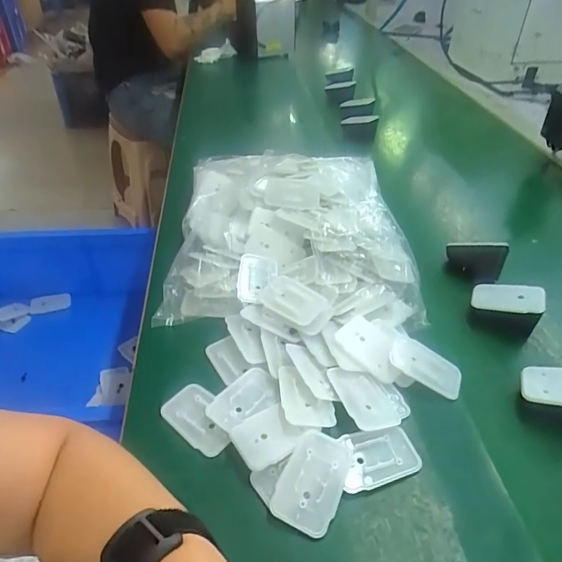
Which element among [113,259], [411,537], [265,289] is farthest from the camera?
[113,259]

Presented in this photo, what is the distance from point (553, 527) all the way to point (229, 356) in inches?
11.34

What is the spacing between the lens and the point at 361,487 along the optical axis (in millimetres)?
334

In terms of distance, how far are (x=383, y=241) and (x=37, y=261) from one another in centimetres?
61.1

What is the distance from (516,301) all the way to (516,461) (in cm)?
16.3

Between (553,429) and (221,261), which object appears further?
(221,261)

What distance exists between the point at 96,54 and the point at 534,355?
62.24 inches

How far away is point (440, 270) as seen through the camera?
550mm

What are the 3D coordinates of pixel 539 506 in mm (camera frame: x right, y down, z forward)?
(192, 168, 329)

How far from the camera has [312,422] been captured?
14.13 inches

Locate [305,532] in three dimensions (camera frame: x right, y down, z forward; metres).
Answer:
(0.017, 0.177, 0.310)

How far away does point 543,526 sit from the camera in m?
0.317

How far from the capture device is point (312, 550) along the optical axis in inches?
11.97

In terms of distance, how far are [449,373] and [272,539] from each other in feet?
0.689

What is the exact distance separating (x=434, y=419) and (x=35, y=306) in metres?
0.703

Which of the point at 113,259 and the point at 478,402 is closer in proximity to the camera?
the point at 478,402

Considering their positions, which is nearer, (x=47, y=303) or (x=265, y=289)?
(x=265, y=289)

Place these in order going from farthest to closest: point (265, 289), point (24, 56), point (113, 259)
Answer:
point (24, 56)
point (113, 259)
point (265, 289)

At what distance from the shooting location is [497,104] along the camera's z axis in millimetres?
965

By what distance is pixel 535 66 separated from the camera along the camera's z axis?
0.921 metres

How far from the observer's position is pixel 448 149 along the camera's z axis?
3.973ft

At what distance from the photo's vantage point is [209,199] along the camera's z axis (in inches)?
21.26

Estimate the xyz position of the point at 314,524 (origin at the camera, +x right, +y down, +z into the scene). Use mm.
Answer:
(24, 172, 312)
